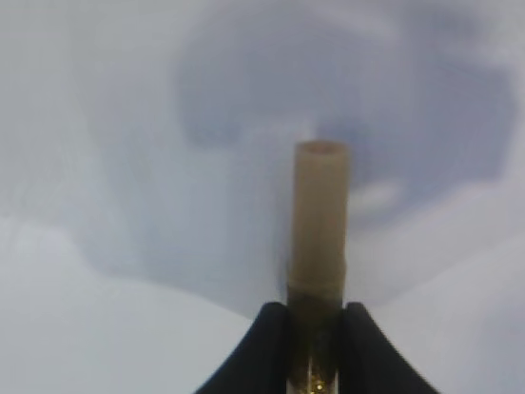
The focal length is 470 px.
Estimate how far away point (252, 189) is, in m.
0.109
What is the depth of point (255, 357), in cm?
9.0
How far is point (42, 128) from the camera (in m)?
0.099
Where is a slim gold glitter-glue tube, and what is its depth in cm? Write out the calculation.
Position in the image: (316, 283)
Endpoints: (287, 297), (341, 300)
Size in pixels = sqrt((341 - 287)^2 + (300 - 297)^2) = 54 px
Real size: about 1.3 cm
Depth = focal length * real size / size in pixels = 470 * 1.3 / 54 = 11.3 cm
